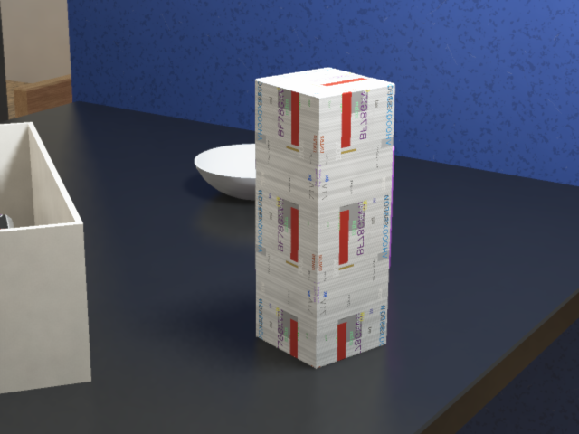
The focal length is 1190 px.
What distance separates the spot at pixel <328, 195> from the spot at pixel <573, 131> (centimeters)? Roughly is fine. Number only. 55
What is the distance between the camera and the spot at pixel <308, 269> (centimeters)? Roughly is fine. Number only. 86
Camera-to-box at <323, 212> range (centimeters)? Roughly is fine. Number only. 84
